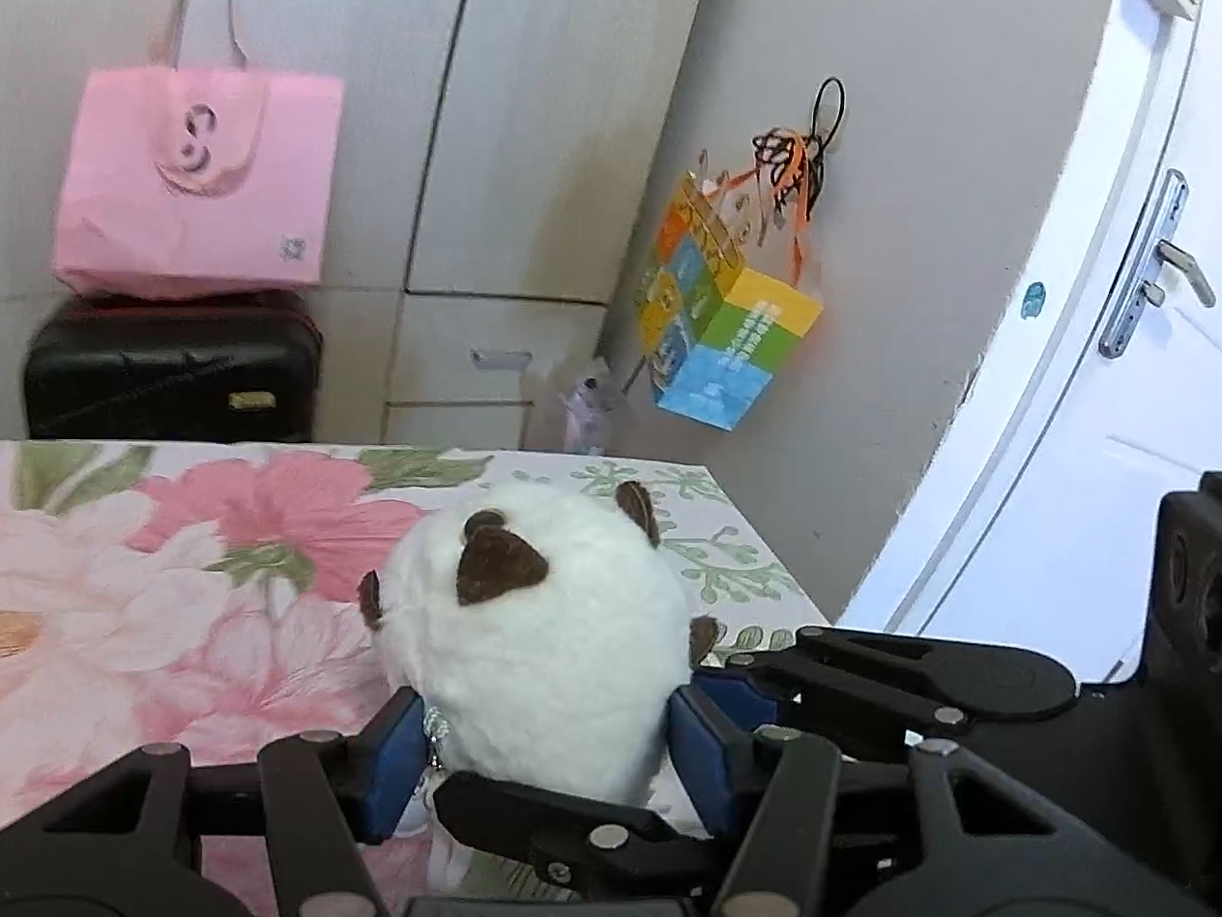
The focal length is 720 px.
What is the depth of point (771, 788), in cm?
8.7
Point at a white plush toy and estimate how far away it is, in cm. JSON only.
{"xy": [533, 611], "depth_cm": 14.5}
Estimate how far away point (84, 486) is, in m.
0.285
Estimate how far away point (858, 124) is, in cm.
63.6
